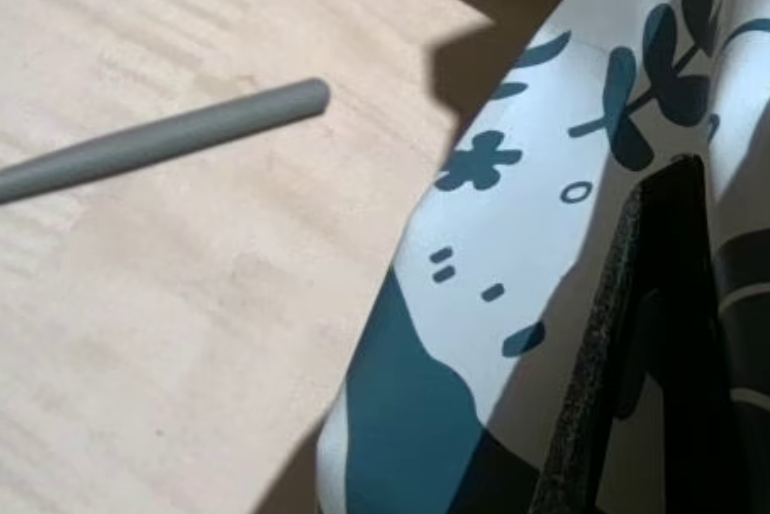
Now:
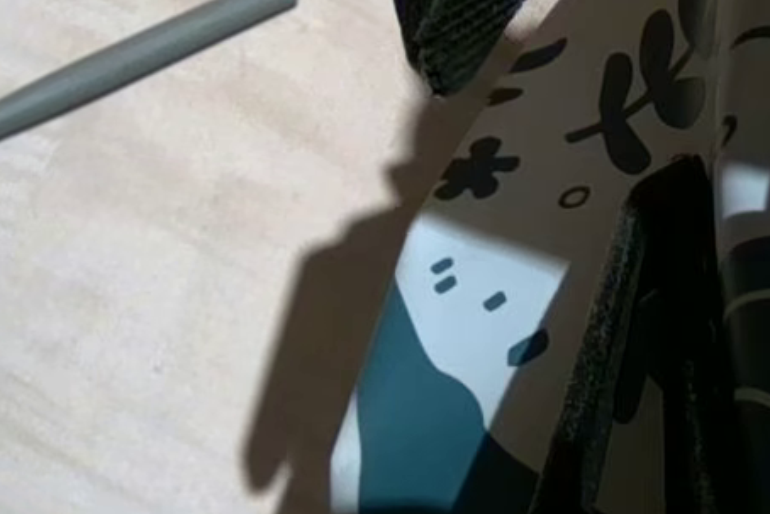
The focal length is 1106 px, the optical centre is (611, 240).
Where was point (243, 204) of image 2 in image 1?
[259, 284]
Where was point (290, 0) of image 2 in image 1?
[320, 106]
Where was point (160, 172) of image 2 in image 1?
[182, 244]
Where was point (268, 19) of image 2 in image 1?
[297, 121]
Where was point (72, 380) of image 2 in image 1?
[72, 433]
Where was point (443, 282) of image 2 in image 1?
moved
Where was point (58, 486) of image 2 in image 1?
out of view
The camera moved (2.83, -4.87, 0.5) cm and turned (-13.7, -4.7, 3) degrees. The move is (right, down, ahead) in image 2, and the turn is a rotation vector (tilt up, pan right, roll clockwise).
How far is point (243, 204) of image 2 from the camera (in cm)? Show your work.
Match in image 1: (259, 284)
Lens distortion: small
Without the rotation = (259, 284) rotated by (13.7, 4.7, -3) degrees = (348, 35)
Parallax in y = 35 − 204 = -169 px
Pixels from centre = 35 − 240 = -205 px
Depth = (focal length × move down − pixels from centre × move ahead) / parallax = (1106 × (-4.87) − (-205) × 0.5) / (-169) = (-5386.22 − (-102.5)) / (-169) = -5283.72 / (-169) = 31.3 cm
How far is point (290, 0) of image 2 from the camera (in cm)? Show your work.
Match in image 1: (320, 106)
Lens distortion: small
Without the rotation = (320, 106) rotated by (13.7, 4.7, -3) degrees = (388, -156)
Parallax in y = -156 − 0 = -156 px
Pixels from centre = -156 − 240 = -396 px
Depth = (focal length × move down − pixels from centre × move ahead) / parallax = (1106 × (-4.87) − (-396) × 0.5) / (-156) = (-5386.22 − (-198)) / (-156) = -5188.22 / (-156) = 33.3 cm
